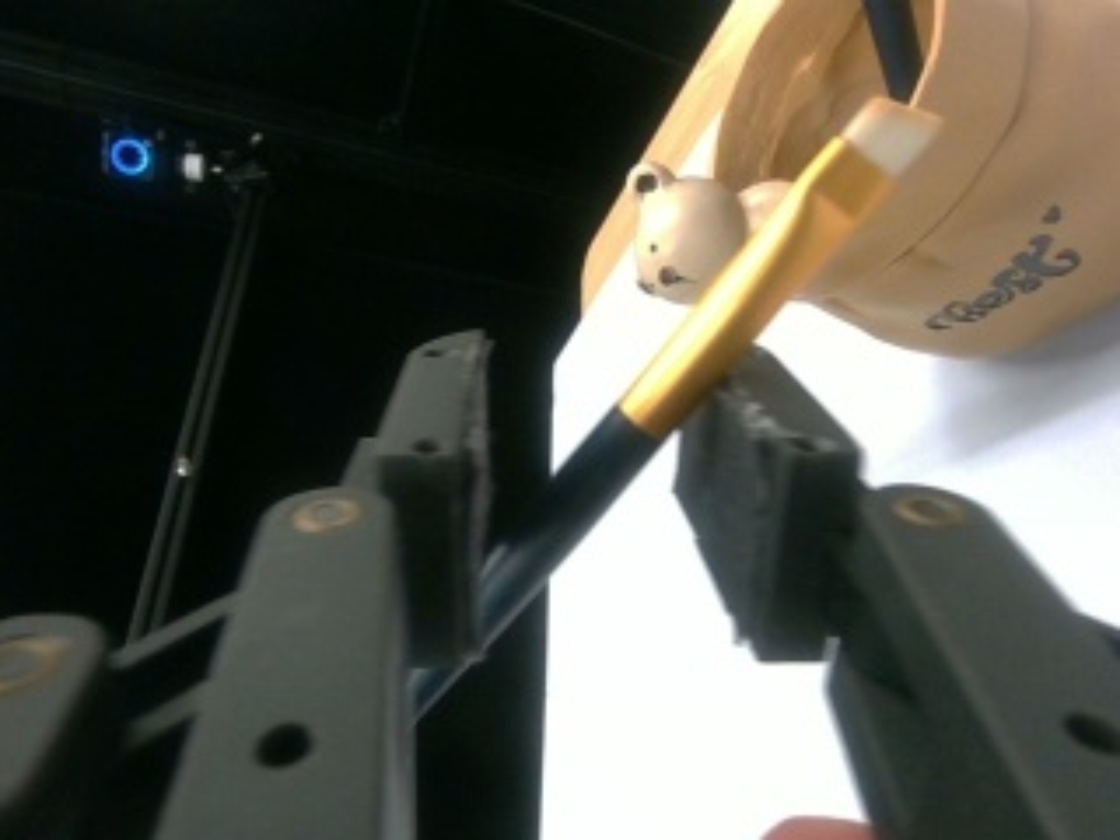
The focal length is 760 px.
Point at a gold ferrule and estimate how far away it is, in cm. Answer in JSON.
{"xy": [838, 190], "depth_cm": 8.9}
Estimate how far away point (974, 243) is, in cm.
14.4
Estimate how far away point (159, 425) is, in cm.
117.0
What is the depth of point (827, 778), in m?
0.229
